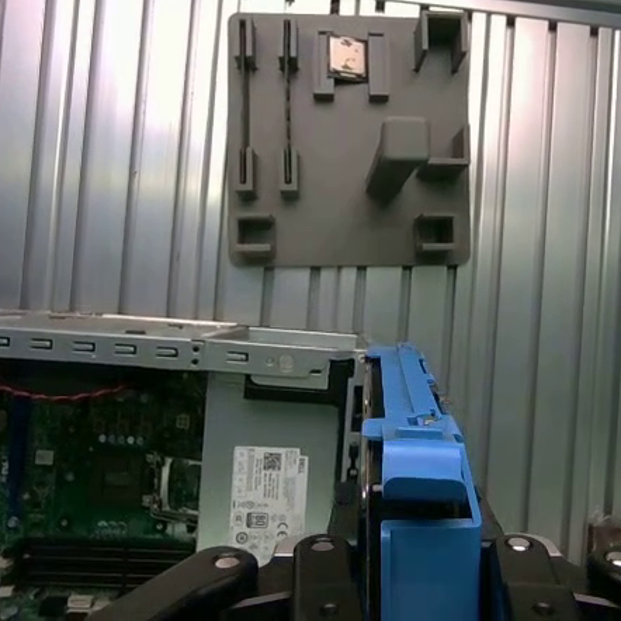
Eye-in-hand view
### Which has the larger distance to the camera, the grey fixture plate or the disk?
the grey fixture plate

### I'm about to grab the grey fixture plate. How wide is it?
roughly 20.3 centimeters

